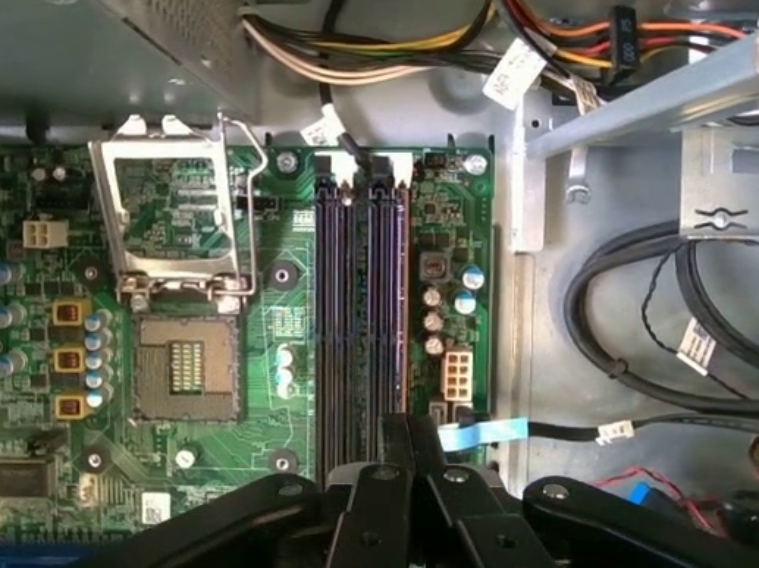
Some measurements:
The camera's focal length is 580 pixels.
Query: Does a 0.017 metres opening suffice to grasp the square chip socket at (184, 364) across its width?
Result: no
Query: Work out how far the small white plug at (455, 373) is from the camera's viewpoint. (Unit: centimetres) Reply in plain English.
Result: The estimated depth of the small white plug at (455, 373) from the camera is 21.6 centimetres.
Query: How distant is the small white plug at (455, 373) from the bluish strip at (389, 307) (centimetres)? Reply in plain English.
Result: From the bluish strip at (389, 307) to the small white plug at (455, 373) it is 3.5 centimetres.
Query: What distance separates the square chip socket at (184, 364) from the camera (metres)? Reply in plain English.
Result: The estimated depth of the square chip socket at (184, 364) from the camera is 0.226 metres.
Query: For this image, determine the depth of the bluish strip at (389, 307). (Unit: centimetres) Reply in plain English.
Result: Seen from the camera, the bluish strip at (389, 307) lies at a depth of 21.8 centimetres.
